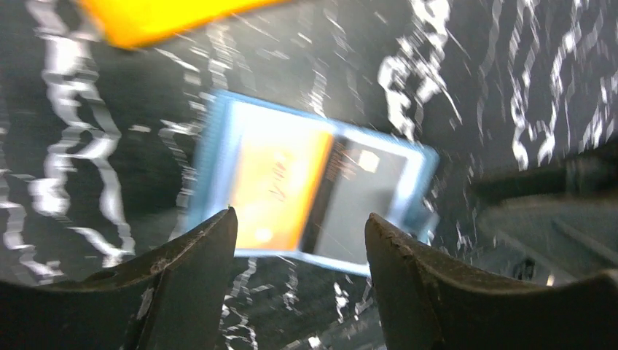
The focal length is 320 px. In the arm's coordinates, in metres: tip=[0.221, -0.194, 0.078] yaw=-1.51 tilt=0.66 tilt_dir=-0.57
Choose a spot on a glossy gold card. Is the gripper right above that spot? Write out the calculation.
Glossy gold card: pixel (284, 153)
Spot straight below the gripper: (263, 179)
Offset right in the picture ≈ 0.014 m
Offset up in the picture ≈ 0.015 m
Picture right, in the arm's axes = (cos(yaw), sin(yaw)) = (cos(-1.51), sin(-1.51)) = (0.061, -0.998)
Picture up, in the arm's axes = (-sin(yaw), cos(yaw)) = (0.998, 0.061)
Move = offset right · picture right + offset up · picture up = 0.014 · (0.061, -0.998) + 0.015 · (0.998, 0.061) = (0.016, -0.013) m
Target = tip + move = (0.221, -0.194) + (0.016, -0.013) = (0.237, -0.207) m
Distance to move = √(0.016² + (-0.013)²) = 0.021 m
Lined up (within 0.02 m)? 0.021 ≥ 0.02, so no
